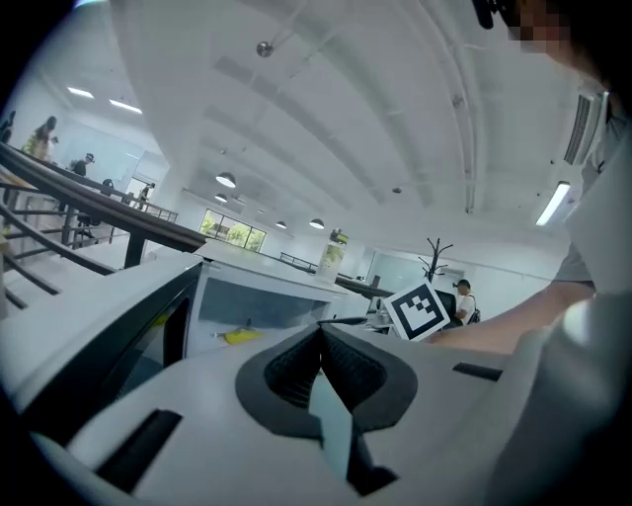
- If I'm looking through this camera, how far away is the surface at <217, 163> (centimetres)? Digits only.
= 400.5
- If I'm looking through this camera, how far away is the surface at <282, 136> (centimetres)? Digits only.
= 305.0
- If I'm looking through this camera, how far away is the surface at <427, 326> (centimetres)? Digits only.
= 14.2
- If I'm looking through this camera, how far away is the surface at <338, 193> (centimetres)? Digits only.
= 489.1
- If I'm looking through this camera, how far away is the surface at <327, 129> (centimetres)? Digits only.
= 262.6
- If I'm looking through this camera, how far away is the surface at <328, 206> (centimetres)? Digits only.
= 569.3
